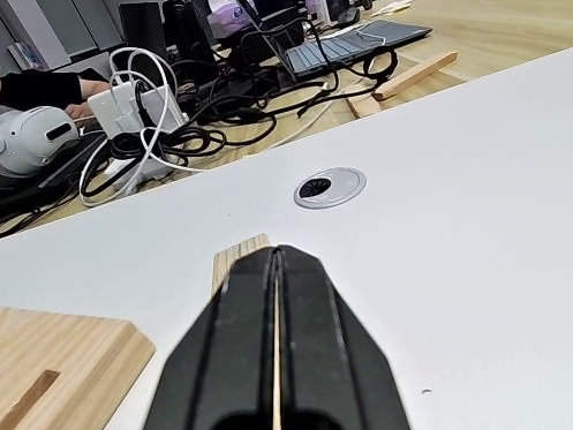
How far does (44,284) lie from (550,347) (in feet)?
1.139

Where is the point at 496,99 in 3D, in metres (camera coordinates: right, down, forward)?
(0.180, -0.099, 0.314)

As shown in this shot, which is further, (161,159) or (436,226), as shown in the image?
(161,159)

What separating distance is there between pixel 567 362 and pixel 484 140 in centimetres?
18.3

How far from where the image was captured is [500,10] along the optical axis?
1.978ft

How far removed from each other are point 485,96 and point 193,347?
353 mm

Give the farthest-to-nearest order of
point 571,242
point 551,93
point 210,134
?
point 210,134, point 551,93, point 571,242

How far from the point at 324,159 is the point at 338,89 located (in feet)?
0.819

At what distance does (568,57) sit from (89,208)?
54.8 centimetres

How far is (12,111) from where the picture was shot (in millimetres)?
559

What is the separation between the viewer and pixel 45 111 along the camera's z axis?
22.26 inches

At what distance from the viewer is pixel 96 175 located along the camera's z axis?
0.560m

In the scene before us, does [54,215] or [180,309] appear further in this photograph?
[54,215]

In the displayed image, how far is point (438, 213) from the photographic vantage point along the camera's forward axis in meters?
0.214

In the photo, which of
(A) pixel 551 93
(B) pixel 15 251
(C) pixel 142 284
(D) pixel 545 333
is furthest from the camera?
(B) pixel 15 251

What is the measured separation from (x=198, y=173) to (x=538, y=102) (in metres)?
0.321

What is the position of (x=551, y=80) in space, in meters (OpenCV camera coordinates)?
(0.227, -0.115, 0.314)

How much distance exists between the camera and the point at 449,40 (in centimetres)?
55.7

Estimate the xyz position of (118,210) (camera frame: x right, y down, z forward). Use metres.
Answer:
(-0.185, -0.005, 0.381)

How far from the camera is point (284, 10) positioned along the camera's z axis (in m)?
1.062

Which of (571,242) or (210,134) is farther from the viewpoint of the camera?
(210,134)

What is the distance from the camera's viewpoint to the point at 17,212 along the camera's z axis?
0.514m

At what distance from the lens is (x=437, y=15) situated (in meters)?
0.741
